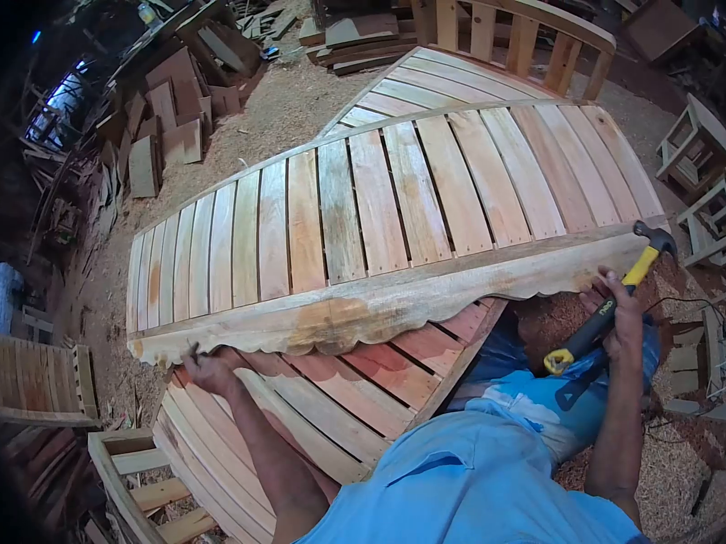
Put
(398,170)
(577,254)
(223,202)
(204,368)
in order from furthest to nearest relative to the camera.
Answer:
(223,202) → (398,170) → (204,368) → (577,254)

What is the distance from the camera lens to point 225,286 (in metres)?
0.58

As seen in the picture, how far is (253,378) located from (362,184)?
1.580 feet

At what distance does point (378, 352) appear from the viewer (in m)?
0.50

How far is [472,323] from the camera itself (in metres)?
0.47

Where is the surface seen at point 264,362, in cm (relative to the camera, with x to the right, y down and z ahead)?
(-21.9, 19.6, 55.9)

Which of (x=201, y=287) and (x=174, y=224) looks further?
(x=174, y=224)

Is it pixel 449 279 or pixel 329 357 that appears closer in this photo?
pixel 449 279

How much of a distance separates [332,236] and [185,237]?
0.46 m

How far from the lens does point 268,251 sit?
565 millimetres

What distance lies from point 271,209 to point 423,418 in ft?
1.76

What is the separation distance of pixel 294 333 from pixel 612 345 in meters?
0.55

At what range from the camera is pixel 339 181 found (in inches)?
22.12

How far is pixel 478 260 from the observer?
44.6cm

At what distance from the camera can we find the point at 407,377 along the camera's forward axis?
1.564 feet

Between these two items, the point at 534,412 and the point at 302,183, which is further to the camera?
the point at 302,183

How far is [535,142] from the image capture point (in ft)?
1.53

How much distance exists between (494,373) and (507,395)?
0.07m

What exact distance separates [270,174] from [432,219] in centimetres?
41.0

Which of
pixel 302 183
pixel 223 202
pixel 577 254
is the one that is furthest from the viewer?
pixel 223 202

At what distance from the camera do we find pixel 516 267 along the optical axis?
0.43 meters

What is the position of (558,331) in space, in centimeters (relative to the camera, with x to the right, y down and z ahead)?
(63.6, 19.5, 73.3)

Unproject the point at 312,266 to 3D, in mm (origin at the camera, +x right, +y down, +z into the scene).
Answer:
(-97, -11, 529)
